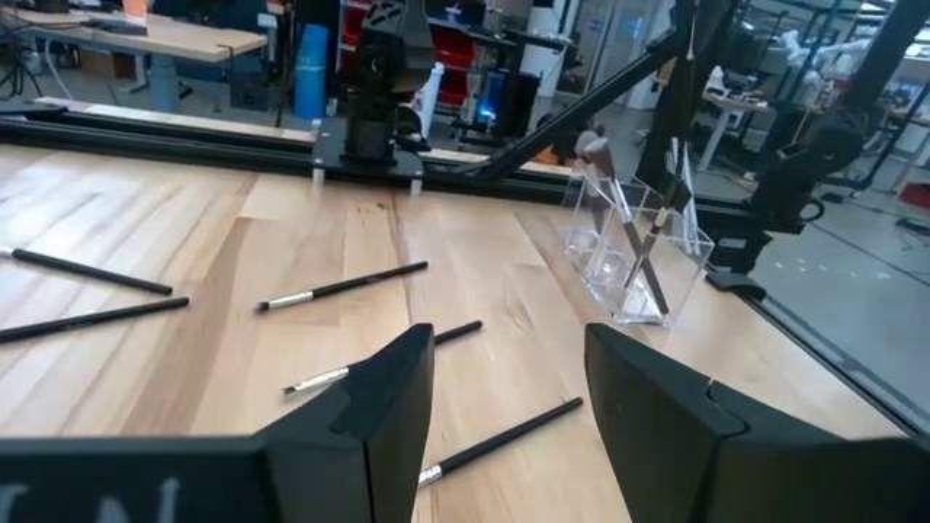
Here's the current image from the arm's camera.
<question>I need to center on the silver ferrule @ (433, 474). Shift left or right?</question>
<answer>Left for the silver ferrule @ (433, 474).</answer>
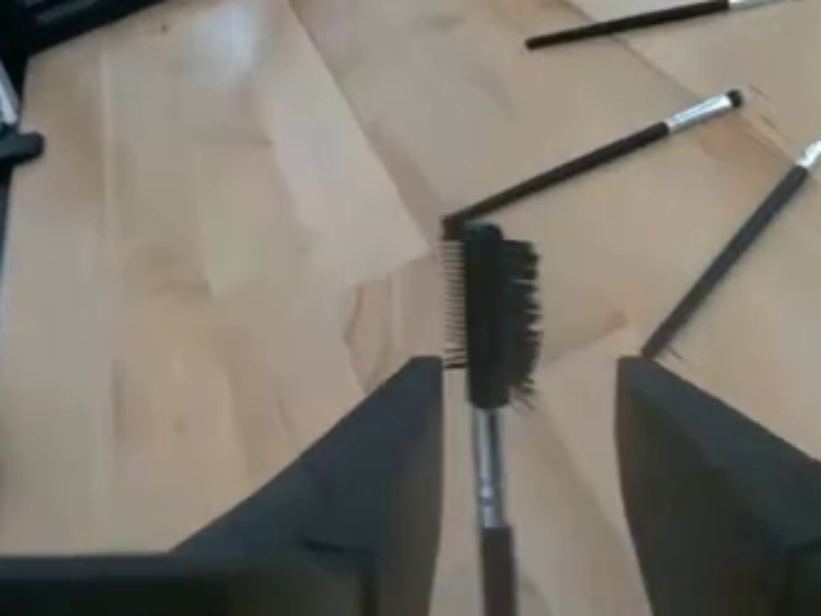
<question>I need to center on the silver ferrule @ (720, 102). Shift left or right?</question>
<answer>Right for the silver ferrule @ (720, 102).</answer>
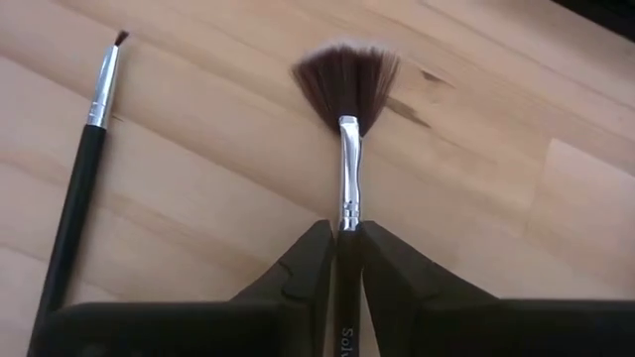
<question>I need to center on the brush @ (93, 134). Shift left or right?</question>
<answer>Left for the brush @ (93, 134).</answer>
